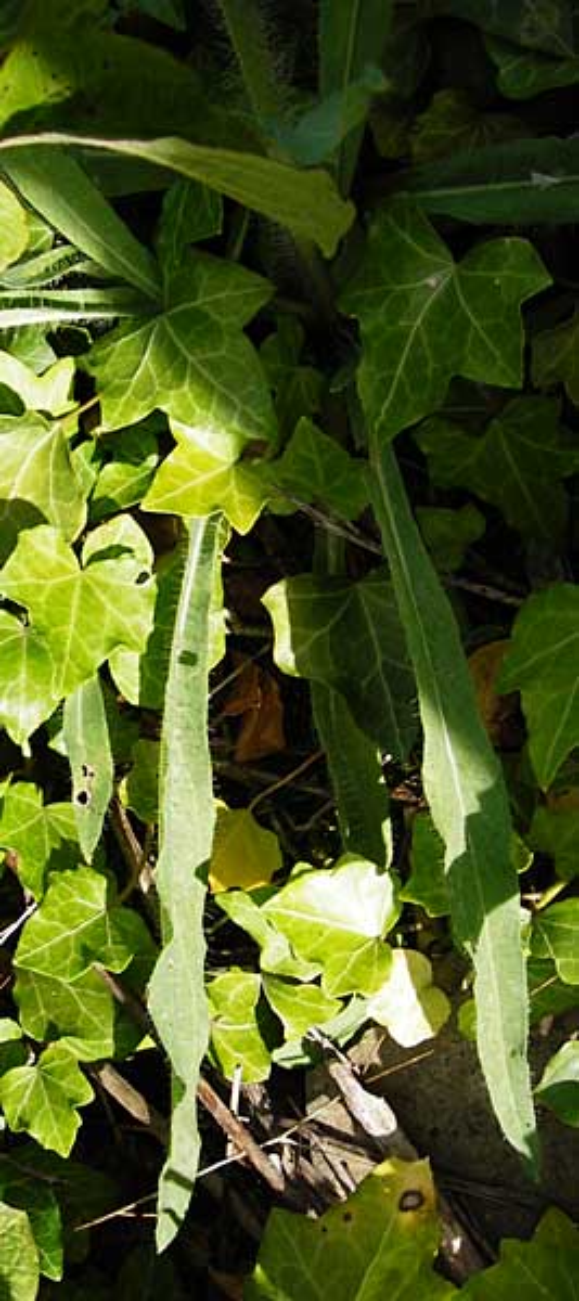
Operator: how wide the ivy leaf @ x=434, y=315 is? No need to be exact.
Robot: About 2 inches.
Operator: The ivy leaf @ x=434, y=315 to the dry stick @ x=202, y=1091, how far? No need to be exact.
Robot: About 9 inches.
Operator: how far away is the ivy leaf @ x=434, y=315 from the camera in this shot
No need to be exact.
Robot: About 23 inches.
